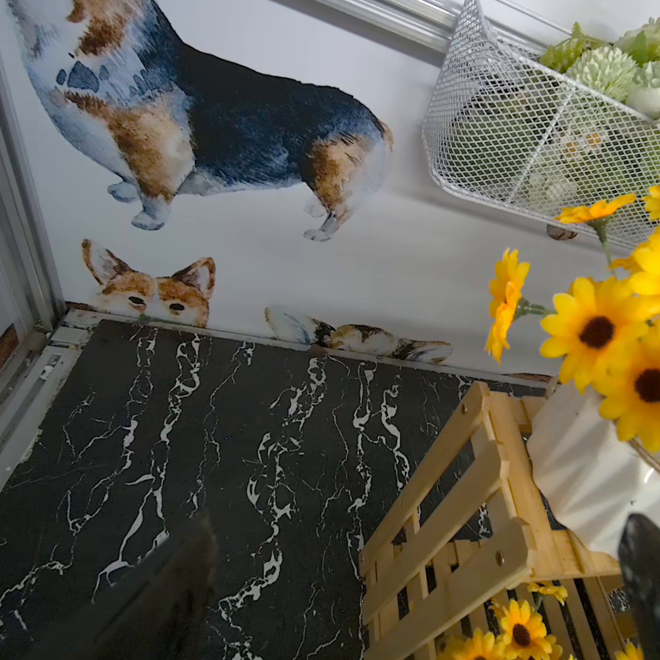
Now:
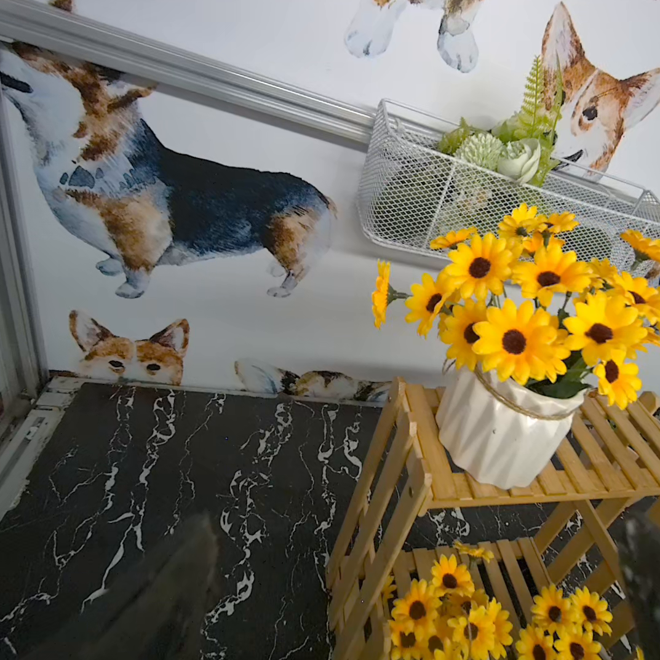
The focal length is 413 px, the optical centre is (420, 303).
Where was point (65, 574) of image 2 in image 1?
[79, 541]
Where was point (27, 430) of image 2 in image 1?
[42, 369]
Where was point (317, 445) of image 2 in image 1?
[352, 408]
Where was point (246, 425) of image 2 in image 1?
[276, 381]
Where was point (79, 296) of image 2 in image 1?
[91, 223]
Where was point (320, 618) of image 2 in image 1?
[352, 609]
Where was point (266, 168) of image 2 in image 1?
[309, 79]
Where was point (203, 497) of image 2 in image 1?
[229, 462]
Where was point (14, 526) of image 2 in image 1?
[25, 482]
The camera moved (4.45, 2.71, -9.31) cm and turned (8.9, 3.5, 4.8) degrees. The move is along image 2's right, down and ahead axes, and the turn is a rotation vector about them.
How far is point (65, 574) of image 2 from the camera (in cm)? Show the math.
Match in image 1: (79, 541)
Lens distortion: small, but non-square pixels can throw off triangulation
Estimated depth: about 40.3 cm
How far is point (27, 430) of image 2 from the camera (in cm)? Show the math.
Match in image 1: (42, 369)
Lens distortion: small, but non-square pixels can throw off triangulation
Estimated depth: about 51.2 cm
